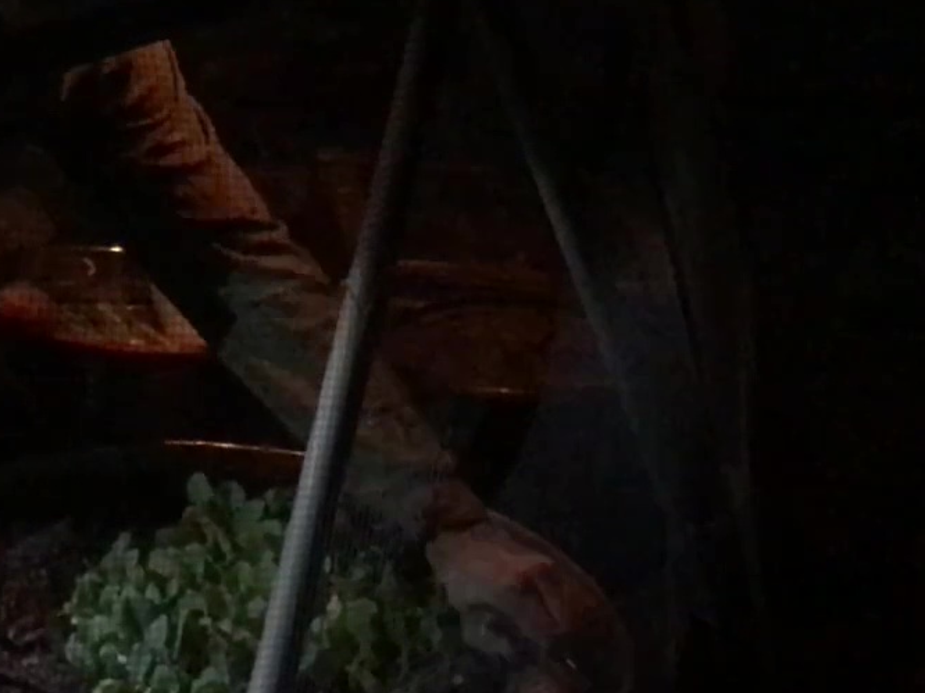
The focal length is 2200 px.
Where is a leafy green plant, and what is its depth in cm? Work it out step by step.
Location: (213, 629)
Opposite edges: (67, 615), (456, 645)
Span in pixels = √((456 − 67)² + (645 − 615)²) = 390 px
Physical span ≈ 30.1 cm
Depth = focal length × physical span ÷ span in pixels = 2200 × 30.1 ÷ 390 = 169.8 cm
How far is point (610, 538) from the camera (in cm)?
178.7
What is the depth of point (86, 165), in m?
1.846
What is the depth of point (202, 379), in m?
1.845
